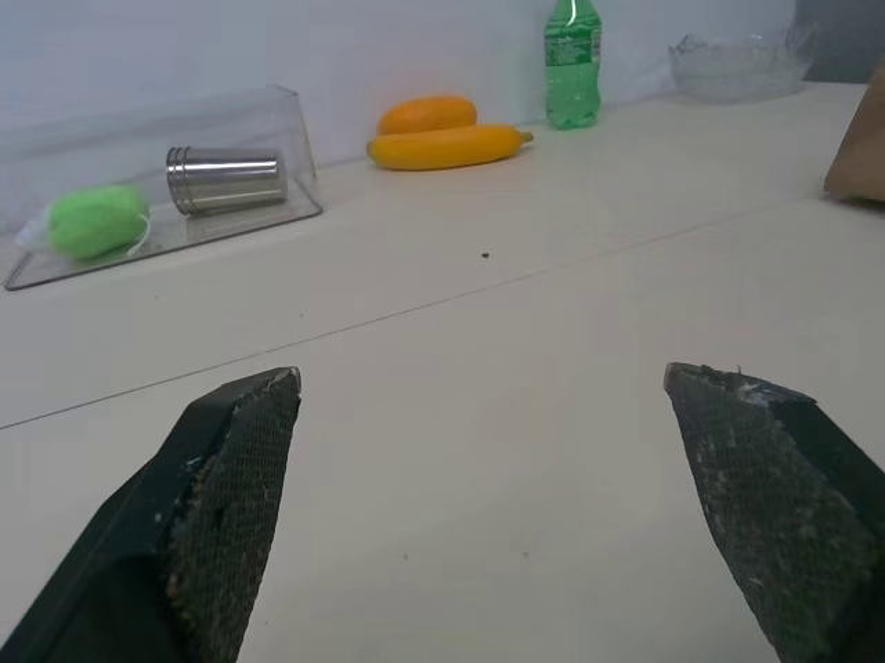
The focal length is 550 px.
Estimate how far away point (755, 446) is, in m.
0.075
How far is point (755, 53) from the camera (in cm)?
60.2
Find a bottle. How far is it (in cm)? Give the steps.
Location: (573, 33)
Edge pixels: (546, 64), (599, 64)
Size in pixels = 599 - 546 = 53 px
True size ~ 5.7 cm
Depth = focal length * true size / size in pixels = 550 * 5.7 / 53 = 59.2 cm
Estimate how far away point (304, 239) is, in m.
0.409
